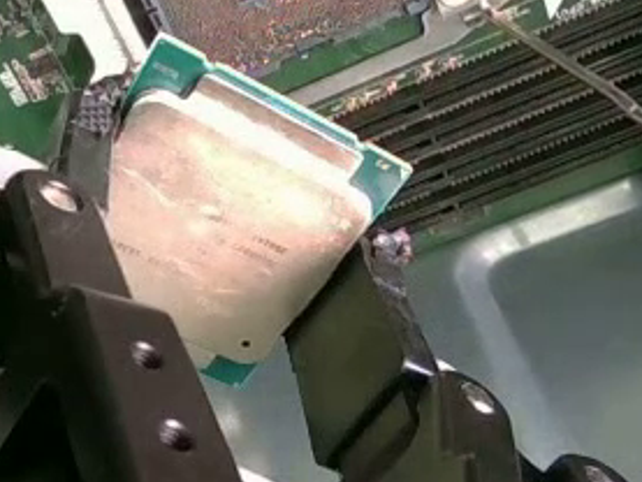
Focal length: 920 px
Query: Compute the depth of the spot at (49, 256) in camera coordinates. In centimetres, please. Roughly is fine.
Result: 10
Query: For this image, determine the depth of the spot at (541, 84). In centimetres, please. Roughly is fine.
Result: 23
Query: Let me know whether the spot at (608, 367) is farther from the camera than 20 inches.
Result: No
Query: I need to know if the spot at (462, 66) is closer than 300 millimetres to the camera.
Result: Yes
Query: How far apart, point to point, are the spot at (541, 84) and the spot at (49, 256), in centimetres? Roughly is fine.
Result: 16
